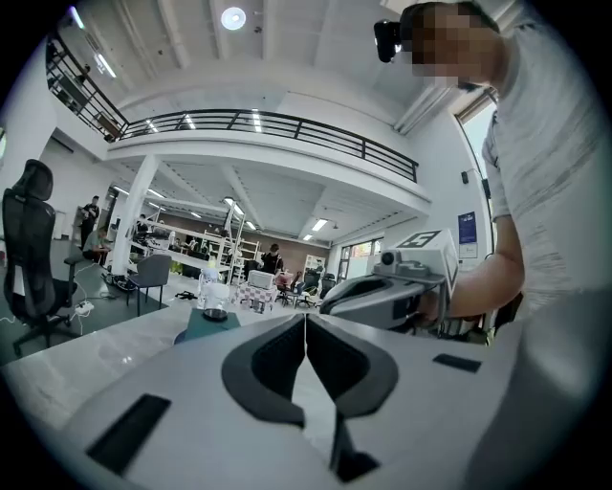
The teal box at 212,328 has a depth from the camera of 0.31 m.
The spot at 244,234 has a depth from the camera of 5.12 m.
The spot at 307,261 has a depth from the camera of 5.14 m.
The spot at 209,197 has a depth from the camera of 4.13 m.
